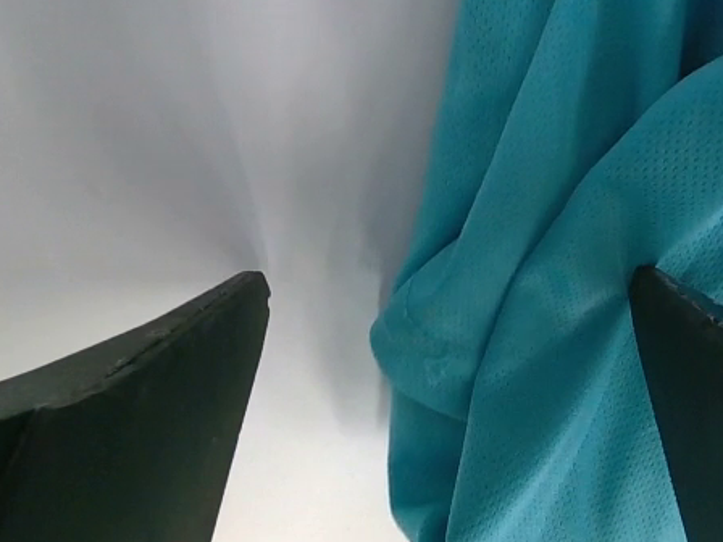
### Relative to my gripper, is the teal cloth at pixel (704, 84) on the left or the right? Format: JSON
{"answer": "right"}

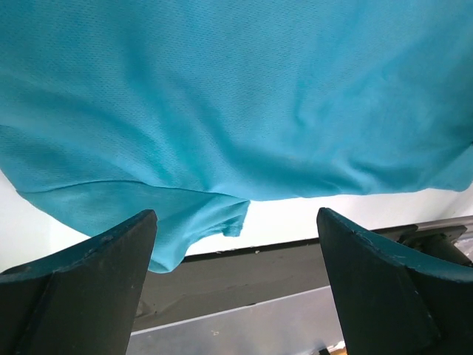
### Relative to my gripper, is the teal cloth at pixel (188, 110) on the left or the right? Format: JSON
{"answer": "left"}

